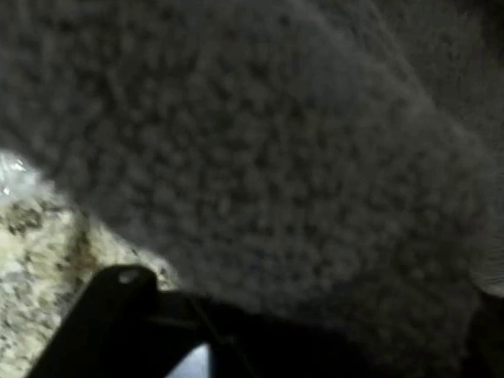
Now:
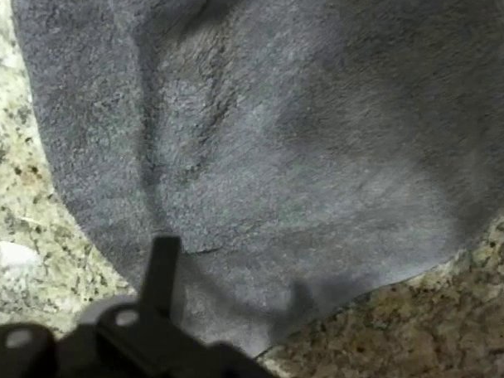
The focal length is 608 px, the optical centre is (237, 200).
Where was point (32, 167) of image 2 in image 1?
out of view
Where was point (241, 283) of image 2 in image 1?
hidden
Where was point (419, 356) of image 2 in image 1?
out of view
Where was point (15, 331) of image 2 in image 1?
on the gripper
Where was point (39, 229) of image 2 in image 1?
out of view
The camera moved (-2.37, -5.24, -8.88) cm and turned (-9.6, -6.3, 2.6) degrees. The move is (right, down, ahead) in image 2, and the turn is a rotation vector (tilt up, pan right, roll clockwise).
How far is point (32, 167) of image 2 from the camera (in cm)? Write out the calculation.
Match in image 1: out of view, so can't triangulate
Depth ≈ 41.8 cm
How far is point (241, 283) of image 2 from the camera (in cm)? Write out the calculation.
Match in image 1: hidden, so can't triangulate
Depth ≈ 44.2 cm
